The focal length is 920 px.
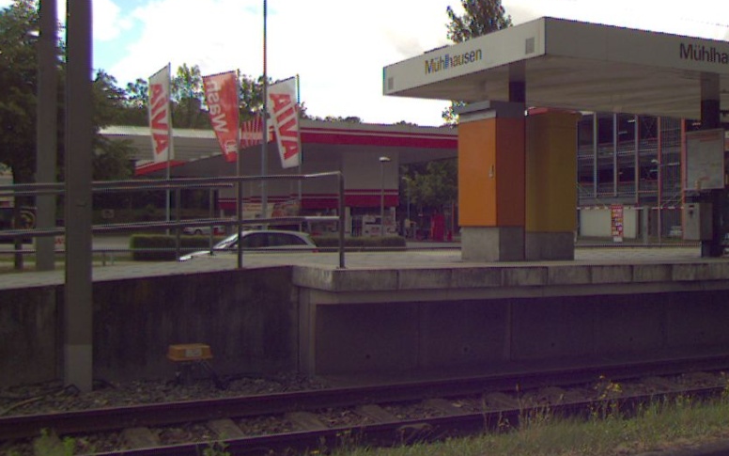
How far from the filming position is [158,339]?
9201 mm

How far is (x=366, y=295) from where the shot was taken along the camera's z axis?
903cm

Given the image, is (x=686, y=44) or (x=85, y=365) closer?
(x=85, y=365)

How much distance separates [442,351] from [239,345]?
2.20 metres

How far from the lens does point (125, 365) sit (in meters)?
9.05

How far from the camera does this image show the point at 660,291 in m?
11.5

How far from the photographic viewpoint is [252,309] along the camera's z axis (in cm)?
963

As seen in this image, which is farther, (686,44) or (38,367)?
(686,44)

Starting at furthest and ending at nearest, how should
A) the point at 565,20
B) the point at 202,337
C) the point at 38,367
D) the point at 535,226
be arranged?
the point at 535,226 → the point at 565,20 → the point at 202,337 → the point at 38,367

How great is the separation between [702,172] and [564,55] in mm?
4340

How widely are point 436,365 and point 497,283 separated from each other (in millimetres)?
1073

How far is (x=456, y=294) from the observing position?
10147 mm

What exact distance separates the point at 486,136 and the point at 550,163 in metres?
1.08

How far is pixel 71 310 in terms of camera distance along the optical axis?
8.38 metres

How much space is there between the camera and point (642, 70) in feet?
39.1

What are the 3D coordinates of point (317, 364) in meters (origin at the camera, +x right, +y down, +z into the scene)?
(-0.46, 1.32, 9.45)

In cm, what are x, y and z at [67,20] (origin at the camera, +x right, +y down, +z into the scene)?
(-261, -176, 833)

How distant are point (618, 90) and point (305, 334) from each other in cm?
709

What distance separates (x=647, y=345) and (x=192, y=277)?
5.49 m

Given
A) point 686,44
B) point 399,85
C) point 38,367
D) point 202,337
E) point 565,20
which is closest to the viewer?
point 38,367

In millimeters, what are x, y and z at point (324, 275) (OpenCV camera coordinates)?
(-362, 429, 8814)

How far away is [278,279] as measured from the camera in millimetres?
9686
